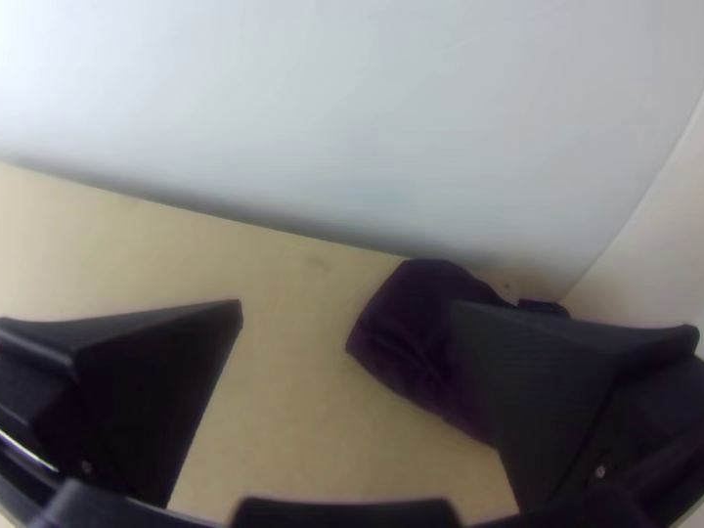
I want to know how far the spot at <458, 376> is from the dark purple cloth at <402, 337>.
A: 71mm
B: 48mm
Answer: A
How far apart are the spot at <108, 367> and the spot at <598, 38> in real space, point to point?
A: 319mm
B: 101mm
C: 180mm
D: 568mm
Answer: D
Guess how far the dark purple cloth at <402, 337> is from the lens.
A: 339mm
B: 811mm
C: 219mm
D: 524mm
Answer: A
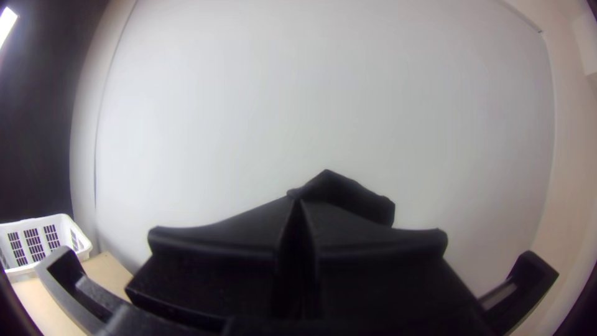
I want to know how far the spot at <414, 9> is from the spot at <244, 103>.
A: 532mm
B: 298mm
Answer: A
How far apart are the spot at <313, 106> and the spot at <206, 174> in real space, point to point?
A: 113mm
B: 331mm
C: 66mm
D: 194mm
Answer: B
Guess how far the spot at <181, 10> is from the lens.
A: 584mm
B: 1633mm
C: 823mm
D: 1159mm
Answer: A
